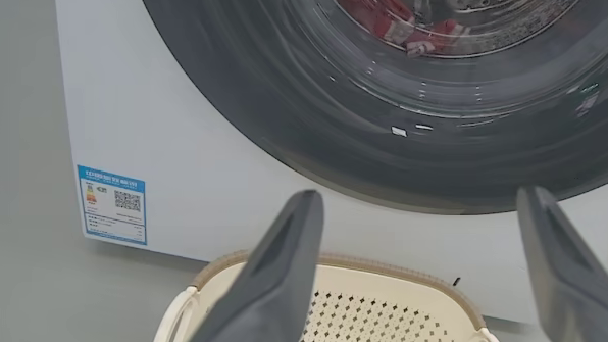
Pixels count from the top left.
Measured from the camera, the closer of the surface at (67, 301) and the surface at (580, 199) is the surface at (580, 199).
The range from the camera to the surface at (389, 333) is 50.6 centimetres.
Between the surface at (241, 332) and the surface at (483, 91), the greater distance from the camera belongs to the surface at (483, 91).
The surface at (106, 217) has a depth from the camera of 53.5 centimetres.
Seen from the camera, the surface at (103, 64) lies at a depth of 41.7 centimetres.
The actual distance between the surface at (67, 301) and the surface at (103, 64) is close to 25.2 centimetres.
